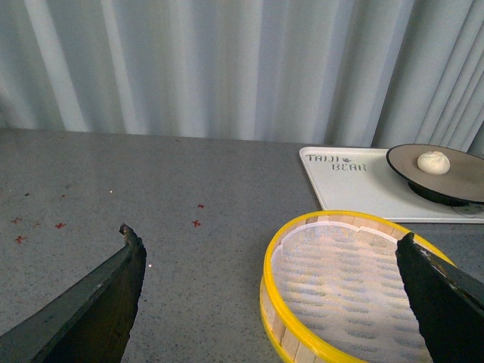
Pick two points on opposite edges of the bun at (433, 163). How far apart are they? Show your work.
Real span: about 4.8 cm
Edge pixels: (433, 151), (433, 174)
Apparent span = 174 - 151 = 23 px
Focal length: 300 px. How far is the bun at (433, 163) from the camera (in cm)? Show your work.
Distance from the camera = focal length * real span / apparent span = 300 * 4.8 / 23 = 62.6 cm
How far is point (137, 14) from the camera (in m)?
0.629
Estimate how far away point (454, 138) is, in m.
0.748
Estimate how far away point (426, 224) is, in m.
0.504
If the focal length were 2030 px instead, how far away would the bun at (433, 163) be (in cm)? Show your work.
Distance from the camera = focal length * real span / apparent span = 2030 * 4.8 / 23 = 423.7 cm
